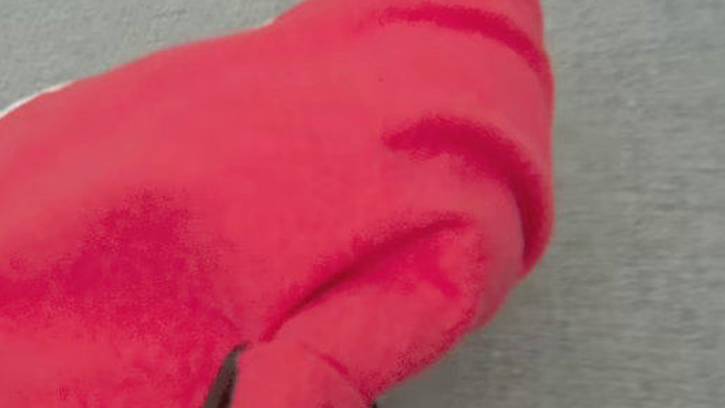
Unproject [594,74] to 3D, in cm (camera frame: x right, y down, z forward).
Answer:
(5.1, -2.8, 16.9)

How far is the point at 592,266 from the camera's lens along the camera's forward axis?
0.148 m

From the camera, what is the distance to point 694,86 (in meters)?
0.162

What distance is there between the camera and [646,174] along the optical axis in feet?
0.507

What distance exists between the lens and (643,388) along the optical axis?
134mm

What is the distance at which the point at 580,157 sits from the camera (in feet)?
0.525

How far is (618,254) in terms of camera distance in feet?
0.484

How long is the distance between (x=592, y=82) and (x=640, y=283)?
0.049 metres

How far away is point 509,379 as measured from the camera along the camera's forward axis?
0.459 feet

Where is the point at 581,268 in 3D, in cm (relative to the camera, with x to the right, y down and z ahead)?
(4.4, 1.4, 14.8)

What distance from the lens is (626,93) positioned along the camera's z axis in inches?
6.50

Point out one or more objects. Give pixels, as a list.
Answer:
- garment (61,366)
